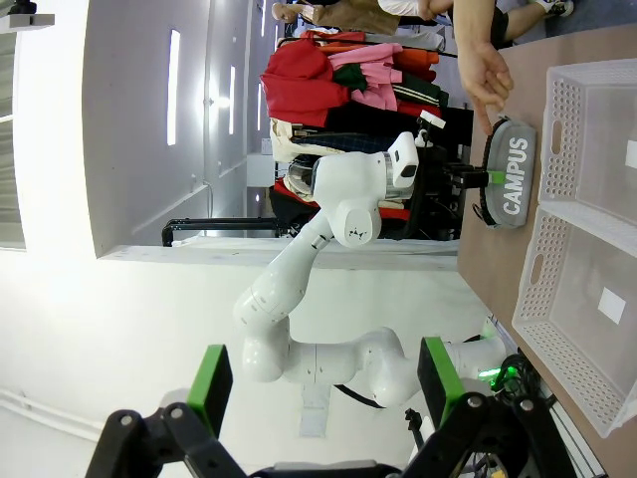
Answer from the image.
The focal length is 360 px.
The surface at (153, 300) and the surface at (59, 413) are 1.9 m apart.
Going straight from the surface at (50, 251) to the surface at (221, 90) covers 3.1 m.
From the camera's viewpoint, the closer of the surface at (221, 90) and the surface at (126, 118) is the surface at (126, 118).
